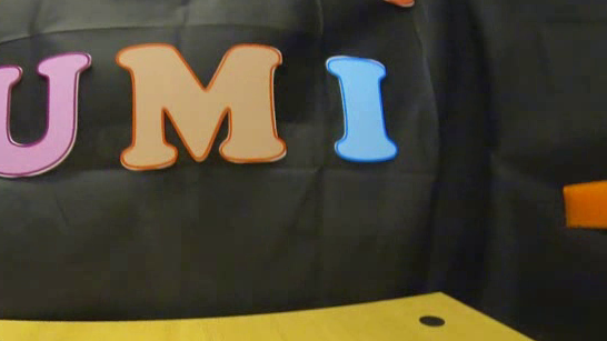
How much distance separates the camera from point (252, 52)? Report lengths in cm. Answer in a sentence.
Looking through the camera, point (252, 52) is about 71.8 centimetres away.
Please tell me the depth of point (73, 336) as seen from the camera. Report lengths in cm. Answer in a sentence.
Point (73, 336) appears at a camera distance of 44.9 centimetres.
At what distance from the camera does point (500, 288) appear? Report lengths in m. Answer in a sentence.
Point (500, 288) is at a depth of 0.739 metres.
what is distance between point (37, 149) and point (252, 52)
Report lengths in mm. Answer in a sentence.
A string stretched from point (37, 149) to point (252, 52) would measure 506 millimetres.
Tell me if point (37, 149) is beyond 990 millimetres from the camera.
No
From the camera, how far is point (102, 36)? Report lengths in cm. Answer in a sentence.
Seen from the camera, point (102, 36) lies at a depth of 62.7 centimetres.
